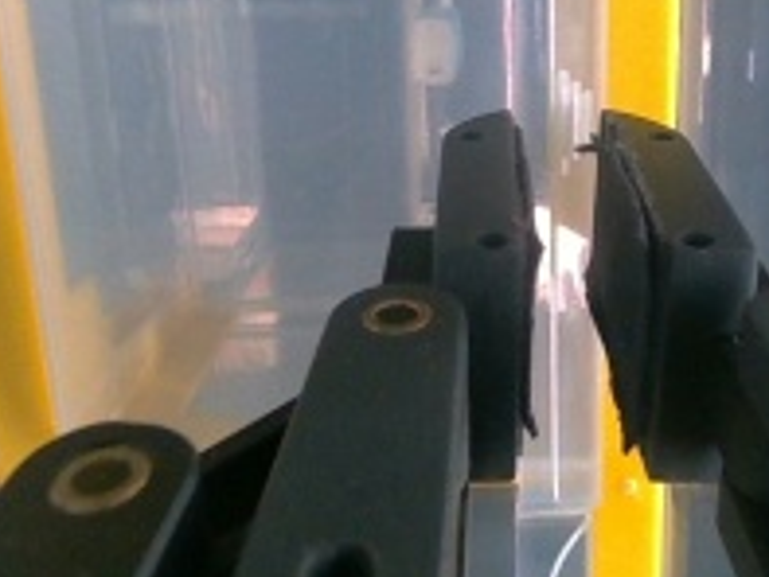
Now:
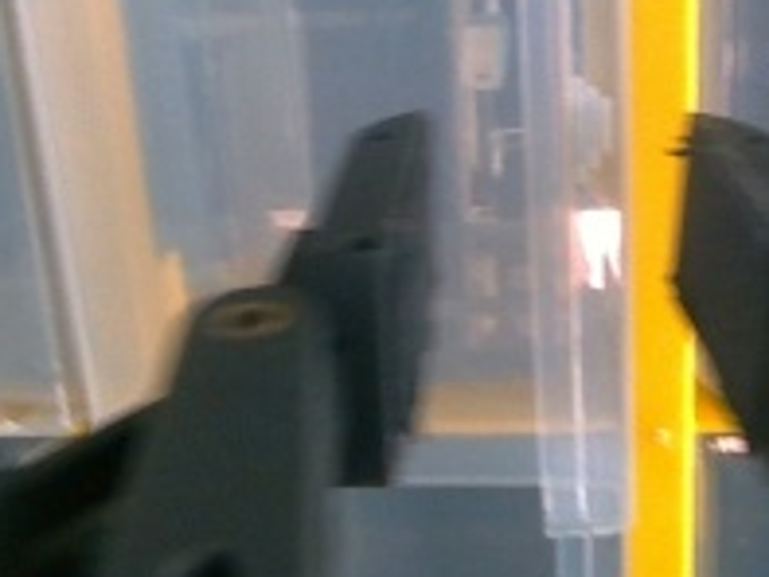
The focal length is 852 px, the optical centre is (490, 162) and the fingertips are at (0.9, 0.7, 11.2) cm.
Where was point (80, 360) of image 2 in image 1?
out of view
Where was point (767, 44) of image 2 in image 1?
[741, 48]
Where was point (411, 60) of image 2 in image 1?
[363, 54]
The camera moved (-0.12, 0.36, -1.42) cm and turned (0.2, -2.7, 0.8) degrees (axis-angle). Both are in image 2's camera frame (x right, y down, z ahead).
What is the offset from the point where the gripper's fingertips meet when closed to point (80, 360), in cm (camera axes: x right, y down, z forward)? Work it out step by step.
Same point in image 1: out of view, so can't triangulate
Depth by eye ~ 14.9 cm
Right of the camera = (x - centre x) * depth / focal length = (80 - 490) * 14.9 / 852 = -7.2 cm
Down from the camera = (y - centre y) * depth / focal length = (360 - 162) * 14.9 / 852 = 3.5 cm
From the fingertips = (right, down, depth) - fingertips = (-7.2, 3.5, 14.9) - (0.9, 0.7, 11.2) = (-8.1, 2.8, 3.7) cm
Between the fingers? no
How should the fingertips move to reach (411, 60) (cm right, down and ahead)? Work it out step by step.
Same point in image 1: (363, 54)
Lens distortion: small
Without the rotation = (363, 54) rotated by (-0.2, 2.7, -0.8) degrees = (402, 59)
Disparity in x = 402 - 411 = -9 px, too small to triangulate
Depth by eye ~ 19.8 cm
Right of the camera = (x - centre x) * depth / focal length = (411 - 490) * 19.8 / 852 = -1.8 cm
Down from the camera = (y - centre y) * depth / focal length = (60 - 162) * 19.8 / 852 = -2.4 cm
From the fingertips = (right, down, depth) - fingertips = (-1.8, -2.4, 19.8) - (0.9, 0.7, 11.2) = (-2.7, -3.1, 8.6) cm
Between the fingers? no
